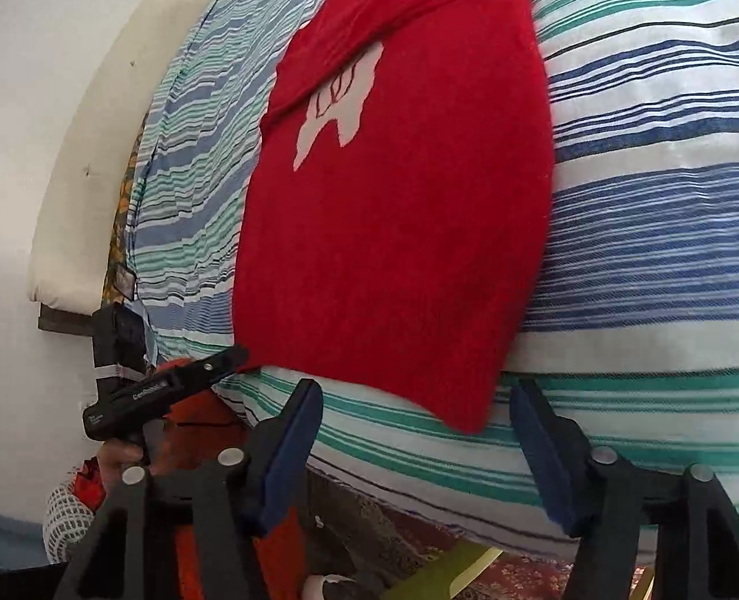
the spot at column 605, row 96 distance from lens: 97 mm
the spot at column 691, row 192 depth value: 73 mm
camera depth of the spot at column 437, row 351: 143 mm
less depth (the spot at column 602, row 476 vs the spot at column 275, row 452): The spot at column 602, row 476
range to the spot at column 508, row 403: 115 mm
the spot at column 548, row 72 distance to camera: 118 mm
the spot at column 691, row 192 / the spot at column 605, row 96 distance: 52 mm
